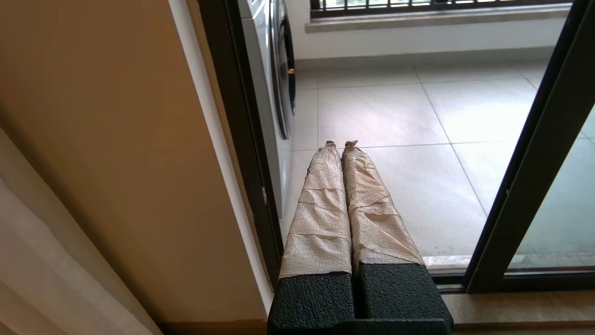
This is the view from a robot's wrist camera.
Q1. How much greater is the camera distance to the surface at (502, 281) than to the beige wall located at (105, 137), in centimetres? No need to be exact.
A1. 42

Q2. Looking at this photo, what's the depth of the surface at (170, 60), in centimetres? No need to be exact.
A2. 43

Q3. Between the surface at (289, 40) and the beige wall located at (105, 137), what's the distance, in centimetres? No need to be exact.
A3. 91

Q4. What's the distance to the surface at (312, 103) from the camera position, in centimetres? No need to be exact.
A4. 196

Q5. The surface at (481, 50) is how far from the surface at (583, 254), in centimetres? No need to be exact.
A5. 155

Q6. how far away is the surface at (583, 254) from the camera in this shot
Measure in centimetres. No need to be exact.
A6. 105

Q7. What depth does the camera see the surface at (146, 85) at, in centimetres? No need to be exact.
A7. 46

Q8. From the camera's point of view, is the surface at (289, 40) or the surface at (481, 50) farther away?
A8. surface at (481, 50)

